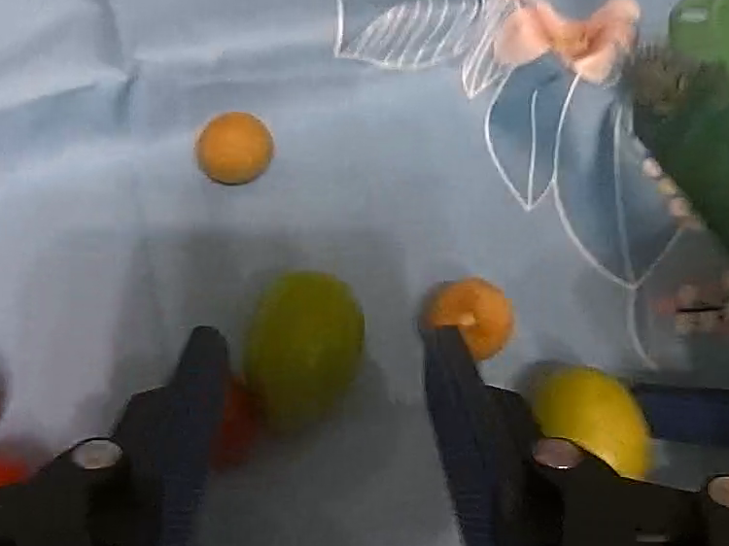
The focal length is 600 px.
Input: Project the centers of the smaller orange @ (476, 308) and the green fruit @ (309, 325) onto the image's horizontal axis. Which end of the resulting interval, left or right, comes from the green fruit @ (309, 325)?
Output: left
Input: Reading the image from its left edge, does the smaller orange @ (476, 308) come later than the green fruit @ (309, 325)?
Output: yes
